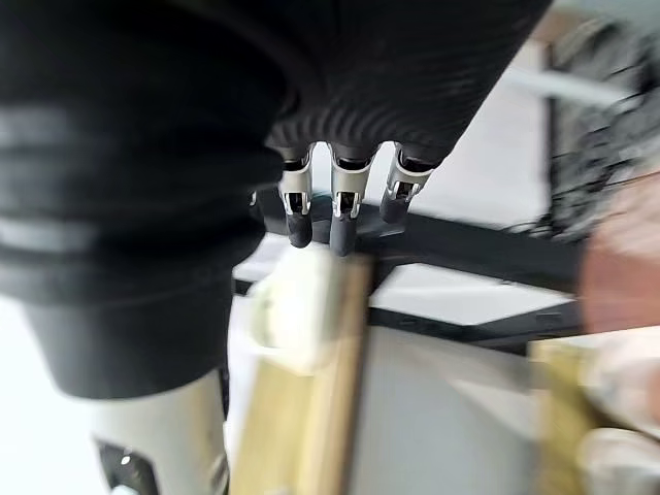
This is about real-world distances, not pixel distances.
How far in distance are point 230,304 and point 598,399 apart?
397 millimetres

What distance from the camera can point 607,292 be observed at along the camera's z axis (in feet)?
0.597

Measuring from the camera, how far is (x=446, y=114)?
2.66 inches

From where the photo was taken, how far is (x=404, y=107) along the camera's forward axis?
6.2 cm

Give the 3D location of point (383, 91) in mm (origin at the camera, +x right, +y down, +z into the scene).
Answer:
(12, -31, 57)

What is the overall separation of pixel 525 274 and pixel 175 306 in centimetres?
19.8

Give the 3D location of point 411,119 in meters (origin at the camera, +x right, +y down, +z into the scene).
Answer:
(0.020, -0.031, 0.067)

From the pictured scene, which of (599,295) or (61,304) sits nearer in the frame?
(61,304)

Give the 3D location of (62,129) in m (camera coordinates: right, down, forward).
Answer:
(-0.027, -0.014, 0.033)

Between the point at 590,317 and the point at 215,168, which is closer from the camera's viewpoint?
the point at 215,168

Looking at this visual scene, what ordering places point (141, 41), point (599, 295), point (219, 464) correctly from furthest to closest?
point (599, 295) → point (219, 464) → point (141, 41)

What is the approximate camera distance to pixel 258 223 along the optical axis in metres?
0.060

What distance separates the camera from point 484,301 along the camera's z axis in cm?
25.5

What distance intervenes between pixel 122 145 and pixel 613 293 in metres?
0.247

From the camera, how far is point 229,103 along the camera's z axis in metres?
0.041

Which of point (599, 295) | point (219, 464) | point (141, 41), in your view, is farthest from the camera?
point (599, 295)

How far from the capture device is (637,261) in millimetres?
174

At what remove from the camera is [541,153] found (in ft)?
3.538

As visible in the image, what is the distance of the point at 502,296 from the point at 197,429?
0.245m

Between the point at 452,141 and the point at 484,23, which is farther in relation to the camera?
the point at 452,141

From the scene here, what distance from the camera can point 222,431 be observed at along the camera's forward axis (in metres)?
0.067

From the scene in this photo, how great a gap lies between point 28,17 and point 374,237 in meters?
0.175

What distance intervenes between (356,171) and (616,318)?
192mm
